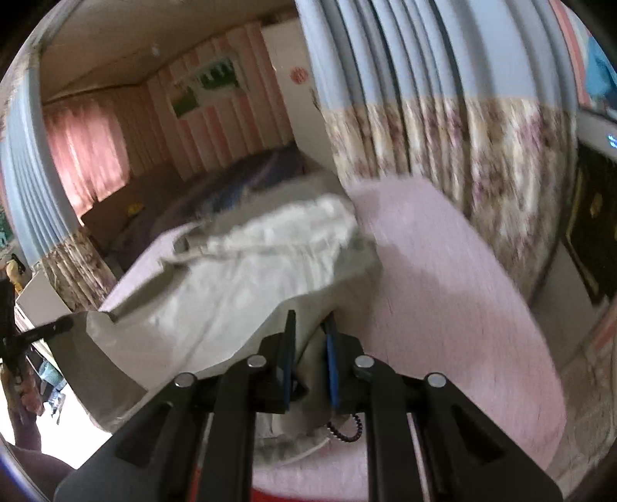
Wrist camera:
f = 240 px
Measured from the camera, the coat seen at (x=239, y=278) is 41.8 cm away.
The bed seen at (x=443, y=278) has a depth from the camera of 30.0 cm.
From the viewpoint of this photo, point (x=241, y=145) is 321.2 cm away.
